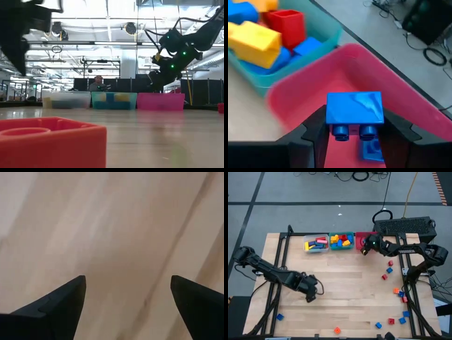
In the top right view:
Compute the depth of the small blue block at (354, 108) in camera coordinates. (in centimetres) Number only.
8.0
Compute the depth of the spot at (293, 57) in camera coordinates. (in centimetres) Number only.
19.9
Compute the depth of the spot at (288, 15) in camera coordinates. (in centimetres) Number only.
18.3
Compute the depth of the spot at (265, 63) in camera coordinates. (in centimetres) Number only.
16.3
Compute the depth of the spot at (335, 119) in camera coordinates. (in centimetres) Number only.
7.8
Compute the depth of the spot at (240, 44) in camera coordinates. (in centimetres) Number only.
14.4
